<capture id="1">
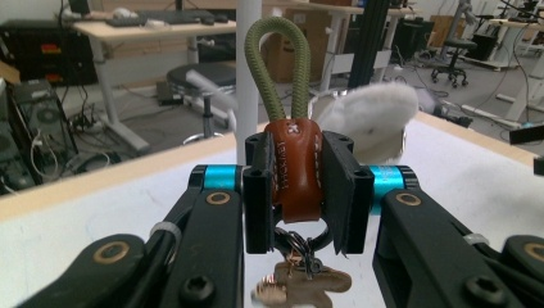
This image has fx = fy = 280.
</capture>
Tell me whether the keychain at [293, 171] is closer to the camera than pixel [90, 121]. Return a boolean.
true

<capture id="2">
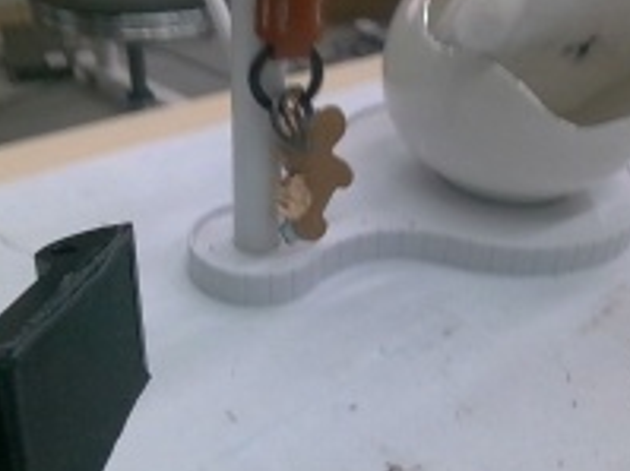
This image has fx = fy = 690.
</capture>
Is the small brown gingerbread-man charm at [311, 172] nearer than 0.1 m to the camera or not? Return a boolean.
false

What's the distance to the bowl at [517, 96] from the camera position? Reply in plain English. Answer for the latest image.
Around 0.276 m.

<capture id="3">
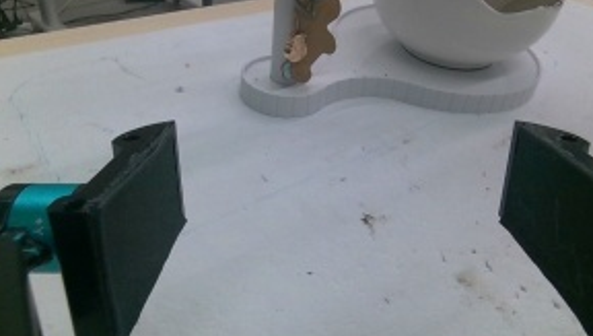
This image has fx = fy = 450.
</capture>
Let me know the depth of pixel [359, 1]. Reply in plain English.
Depth: 0.450 m.

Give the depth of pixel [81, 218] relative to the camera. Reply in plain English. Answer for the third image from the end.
Close to 0.299 m.

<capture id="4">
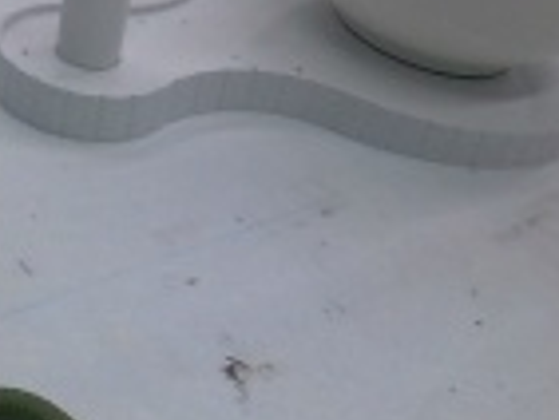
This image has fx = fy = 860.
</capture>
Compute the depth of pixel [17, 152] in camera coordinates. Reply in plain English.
0.240 m from the camera.

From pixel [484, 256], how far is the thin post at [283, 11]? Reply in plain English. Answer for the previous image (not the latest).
Roughly 0.172 m in a straight line.

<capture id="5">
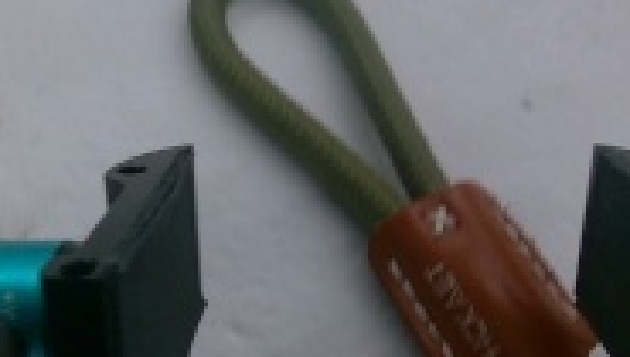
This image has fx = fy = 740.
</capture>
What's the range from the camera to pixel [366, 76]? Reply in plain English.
0.136 m, roughly.

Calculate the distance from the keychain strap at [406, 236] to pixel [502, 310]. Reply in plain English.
Estimated: 0.018 m.

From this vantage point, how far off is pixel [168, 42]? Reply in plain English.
0.142 m from the camera.

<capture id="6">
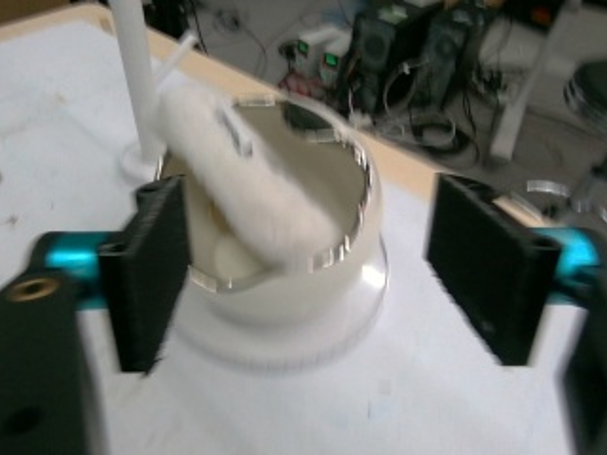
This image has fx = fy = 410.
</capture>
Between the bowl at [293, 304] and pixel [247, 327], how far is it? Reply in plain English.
Close to 0.054 m.

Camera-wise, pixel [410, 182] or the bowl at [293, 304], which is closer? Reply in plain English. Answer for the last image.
The bowl at [293, 304] sits closer.

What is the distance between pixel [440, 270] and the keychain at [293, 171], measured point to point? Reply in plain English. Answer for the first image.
Looks like 0.056 m.

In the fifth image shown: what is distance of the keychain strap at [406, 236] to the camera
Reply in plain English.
The depth is 0.114 m.

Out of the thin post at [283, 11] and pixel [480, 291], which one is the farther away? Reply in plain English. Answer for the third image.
Farther: the thin post at [283, 11]

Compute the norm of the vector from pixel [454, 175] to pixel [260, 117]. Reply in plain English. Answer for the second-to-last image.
Roughly 0.036 m in a straight line.

